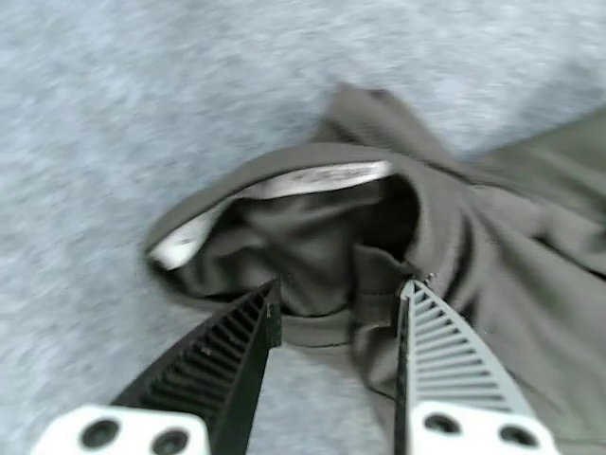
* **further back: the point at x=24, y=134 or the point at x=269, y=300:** the point at x=24, y=134
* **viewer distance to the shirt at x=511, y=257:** 15.3cm
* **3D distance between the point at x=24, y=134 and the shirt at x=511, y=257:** 19.1cm
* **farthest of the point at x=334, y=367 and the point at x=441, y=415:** the point at x=334, y=367
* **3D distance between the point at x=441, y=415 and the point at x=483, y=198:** 9.8cm
